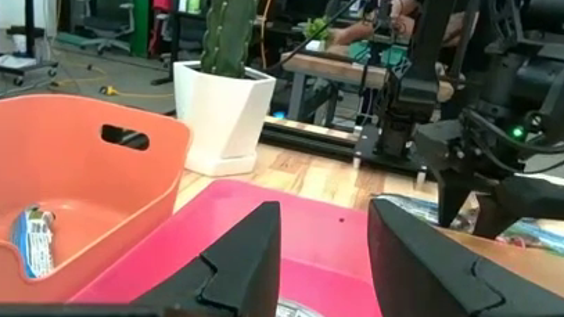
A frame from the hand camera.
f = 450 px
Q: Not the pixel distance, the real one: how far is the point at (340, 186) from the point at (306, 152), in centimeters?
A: 15.8 centimeters.
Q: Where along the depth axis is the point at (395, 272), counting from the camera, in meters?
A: 0.086 meters.
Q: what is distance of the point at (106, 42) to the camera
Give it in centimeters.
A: 499.8 centimeters.
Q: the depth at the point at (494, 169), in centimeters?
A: 43.5 centimeters.
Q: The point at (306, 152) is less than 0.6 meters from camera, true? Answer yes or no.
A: No.
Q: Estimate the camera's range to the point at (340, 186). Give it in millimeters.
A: 711 millimeters.
